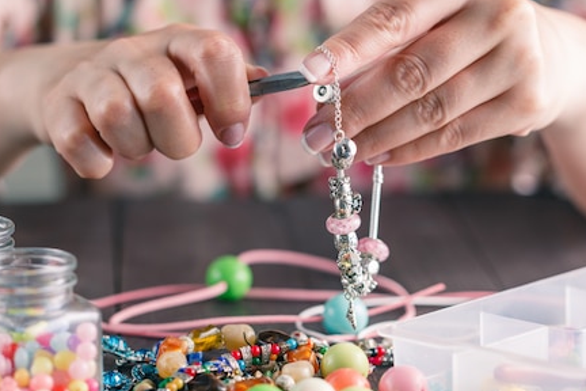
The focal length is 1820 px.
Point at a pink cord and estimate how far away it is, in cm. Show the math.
Position in the image: (215, 289)
Endpoints: (98, 306), (478, 295)
Size in the image = √((478 - 98)² + (306 - 295)²) = 380 px
Actual size ≈ 14.3 cm
Depth = focal length · actual size / size in the image = 1820 · 14.3 / 380 = 68.5 cm
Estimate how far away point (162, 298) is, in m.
0.690
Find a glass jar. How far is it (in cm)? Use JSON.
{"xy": [22, 348], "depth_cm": 53.2}
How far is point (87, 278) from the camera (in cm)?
71.3
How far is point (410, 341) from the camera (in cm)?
57.0
